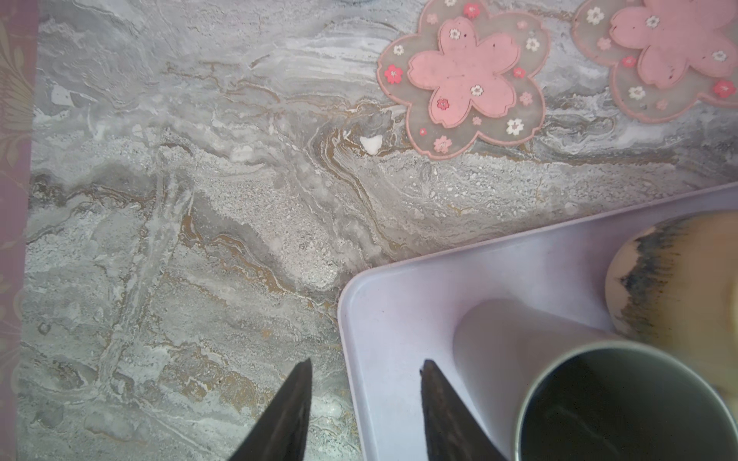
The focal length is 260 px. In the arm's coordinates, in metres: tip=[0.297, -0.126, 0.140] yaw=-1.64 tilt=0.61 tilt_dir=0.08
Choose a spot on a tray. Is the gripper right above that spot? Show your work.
Tray: pixel (403, 304)
Spot straight below the gripper: (379, 312)
Gap right in the picture ≈ 0.021 m
Gap up in the picture ≈ 0.005 m
Picture right, in the arm's axes = (cos(yaw), sin(yaw)) = (cos(-1.64), sin(-1.64)) = (-0.069, -0.998)
Picture up, in the arm's axes = (-sin(yaw), cos(yaw)) = (0.998, -0.069)
Move = gap right × picture right + gap up × picture up = 0.021 × (-0.069, -0.998) + 0.005 × (0.998, -0.069) = (0.004, -0.021) m
New position = tip + move = (0.297, -0.126) + (0.004, -0.021) = (0.301, -0.147) m
Length of the move = √(0.004² + (-0.021)²) = 0.021 m
Lined up (within 0.02 m)? 0.021 ≥ 0.02, so no
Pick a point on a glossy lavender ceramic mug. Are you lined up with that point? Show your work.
Glossy lavender ceramic mug: pixel (575, 392)
Spot straight below the gripper: (379, 312)
Gap right in the picture ≈ 0.130 m
Gap up in the picture ≈ -0.042 m
Picture right, in the arm's axes = (cos(yaw), sin(yaw)) = (cos(-1.64), sin(-1.64)) = (-0.069, -0.998)
Picture up, in the arm's axes = (-sin(yaw), cos(yaw)) = (0.998, -0.069)
Move = gap right × picture right + gap up × picture up = 0.130 × (-0.069, -0.998) + (-0.042) × (0.998, -0.069) = (-0.051, -0.127) m
New position = tip + move = (0.297, -0.126) + (-0.051, -0.127) = (0.246, -0.253) m
Length of the move = √((-0.051)² + (-0.127)²) = 0.137 m
Lined up (within 0.02 m)? 0.137 ≥ 0.02, so no
